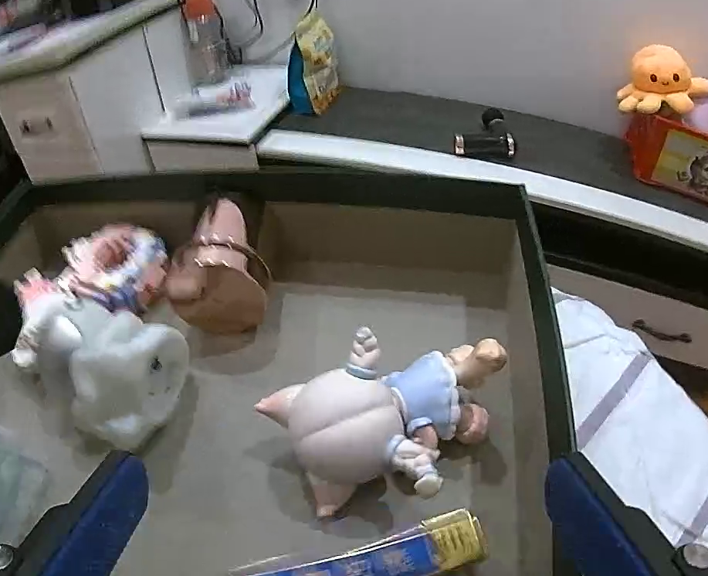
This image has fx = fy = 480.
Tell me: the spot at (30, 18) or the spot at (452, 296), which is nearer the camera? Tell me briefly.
Closer: the spot at (452, 296)
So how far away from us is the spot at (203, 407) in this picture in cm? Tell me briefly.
The spot at (203, 407) sits about 19.1cm away.
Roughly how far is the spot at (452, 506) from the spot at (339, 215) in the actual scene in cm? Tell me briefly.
Somewhere around 14.0cm.
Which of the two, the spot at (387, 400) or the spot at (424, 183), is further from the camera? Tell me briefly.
The spot at (424, 183) is deeper.
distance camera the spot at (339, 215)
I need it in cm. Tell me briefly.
Looks like 22.8cm.
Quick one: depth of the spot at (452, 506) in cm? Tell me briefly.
Its depth is about 16.0cm.
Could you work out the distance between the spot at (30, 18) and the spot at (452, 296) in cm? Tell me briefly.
It comes to 157.5cm.
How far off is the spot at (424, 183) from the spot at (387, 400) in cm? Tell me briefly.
Just about 10.6cm.
